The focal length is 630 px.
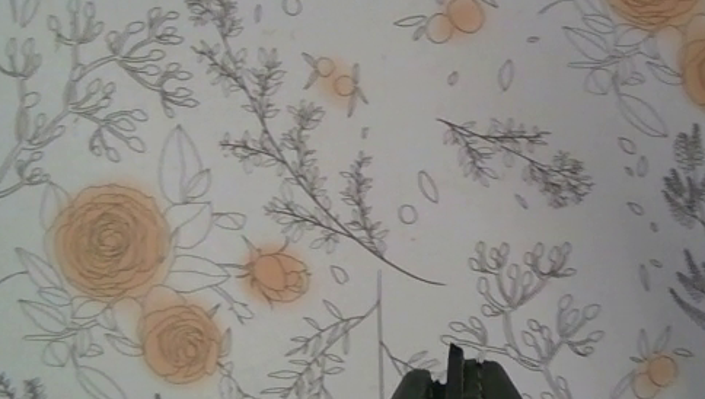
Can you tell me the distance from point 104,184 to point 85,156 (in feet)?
0.036

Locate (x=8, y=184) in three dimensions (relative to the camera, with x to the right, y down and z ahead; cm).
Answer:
(-11.3, -0.5, 22.5)

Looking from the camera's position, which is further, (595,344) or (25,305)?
(25,305)

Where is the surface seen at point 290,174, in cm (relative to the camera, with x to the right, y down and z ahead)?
(-2.0, -0.9, 21.3)

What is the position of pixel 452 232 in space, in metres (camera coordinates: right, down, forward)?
(0.034, 0.011, 0.208)

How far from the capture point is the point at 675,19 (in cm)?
19.4

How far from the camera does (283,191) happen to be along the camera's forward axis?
0.214 m

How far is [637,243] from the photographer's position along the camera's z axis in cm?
20.1

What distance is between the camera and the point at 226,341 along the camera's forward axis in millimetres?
220

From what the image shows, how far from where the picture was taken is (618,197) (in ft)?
0.657

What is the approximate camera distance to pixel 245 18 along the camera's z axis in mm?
212

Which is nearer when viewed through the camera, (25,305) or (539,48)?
(539,48)

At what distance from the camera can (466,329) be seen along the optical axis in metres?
0.210

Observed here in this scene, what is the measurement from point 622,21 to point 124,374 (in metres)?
0.205

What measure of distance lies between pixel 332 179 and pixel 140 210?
0.065 meters

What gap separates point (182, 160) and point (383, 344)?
0.091 metres

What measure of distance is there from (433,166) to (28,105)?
135mm

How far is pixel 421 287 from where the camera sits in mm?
211

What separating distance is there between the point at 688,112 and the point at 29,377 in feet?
0.784

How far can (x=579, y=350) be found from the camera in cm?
20.5
